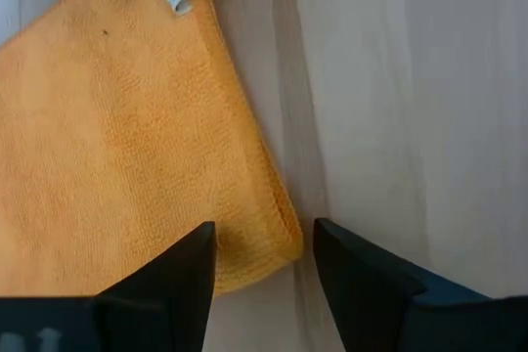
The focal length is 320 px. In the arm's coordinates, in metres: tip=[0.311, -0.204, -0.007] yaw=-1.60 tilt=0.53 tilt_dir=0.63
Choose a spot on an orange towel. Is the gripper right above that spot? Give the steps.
Orange towel: at (90, 145)
Going straight down, the gripper lands at: (269, 232)
Gap right in the picture ≈ -0.083 m
Gap up in the picture ≈ 0.038 m
Picture right, in the arm's axes = (cos(yaw), sin(yaw)) = (cos(-1.60), sin(-1.60)) = (-0.029, -1.000)
Picture up, in the arm's axes = (-sin(yaw), cos(yaw)) = (1.000, -0.029)
Move = gap right × picture right + gap up × picture up = -0.083 × (-0.029, -1.000) + 0.038 × (1.000, -0.029) = (0.040, 0.082) m
New position = tip + move = (0.311, -0.204) + (0.040, 0.082) = (0.351, -0.122) m
Distance to move = √(0.040² + 0.082²) = 0.091 m
Lined up (within 0.02 m)? 0.091 ≥ 0.02, so no
